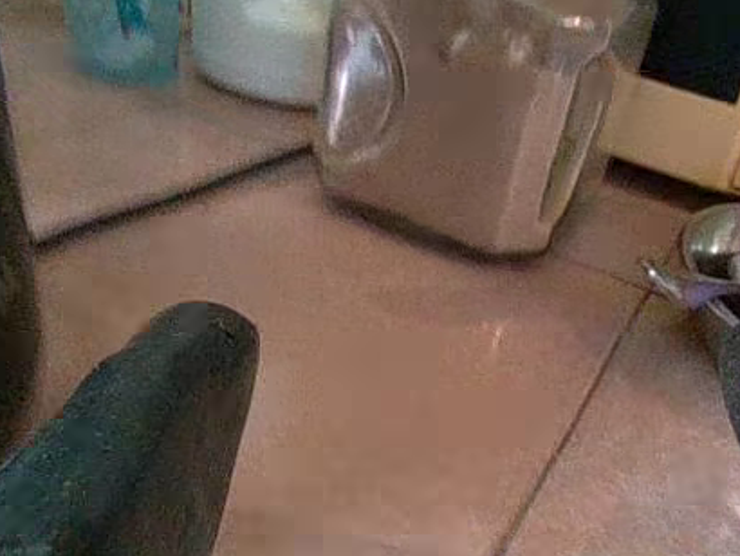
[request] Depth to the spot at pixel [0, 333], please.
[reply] 16.1 centimetres
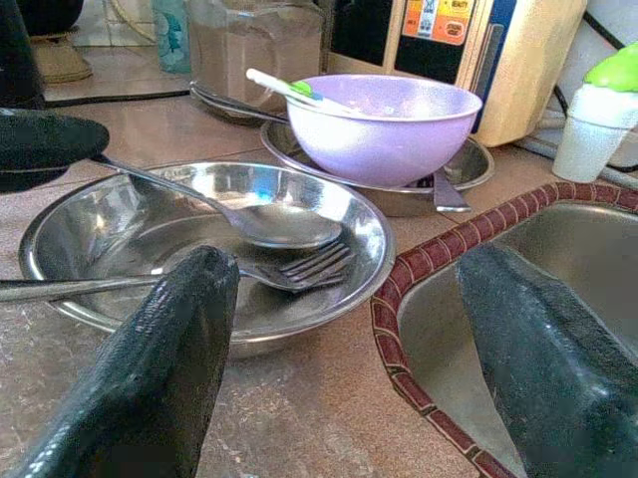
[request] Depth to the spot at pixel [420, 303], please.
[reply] 24.6 centimetres
